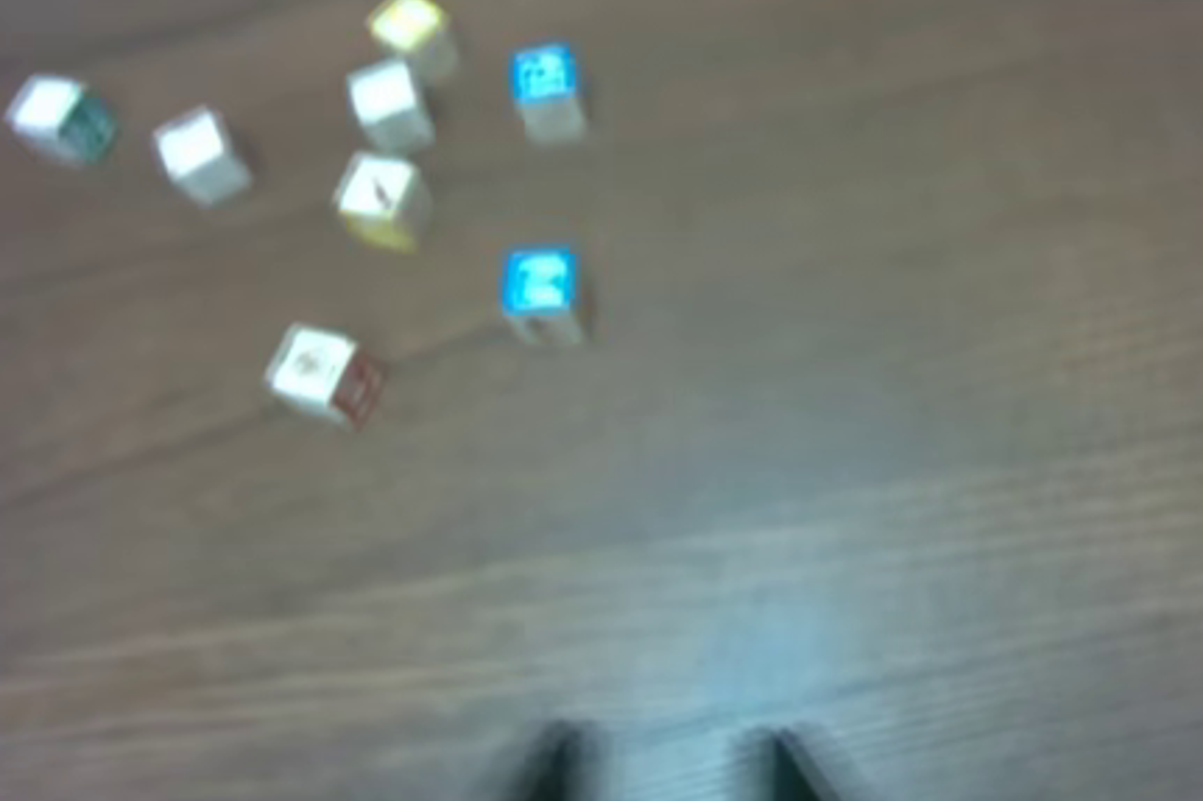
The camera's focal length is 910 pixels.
If the photo were a map with north at the top, would the blue cube seen at 545,68 be north of the bee cube seen at 327,375?
a) yes
b) no

a)

If the arm on the image's left takes whichever of the two is further left, which does it take, the blue cube seen at 545,68 or the bee cube seen at 327,375?
a) the blue cube
b) the bee cube

b)

In the camera's view, which way would the blue cube seen at 545,68 need to slide to line up with the bee cube seen at 327,375: right or left?
a) right
b) left

b)

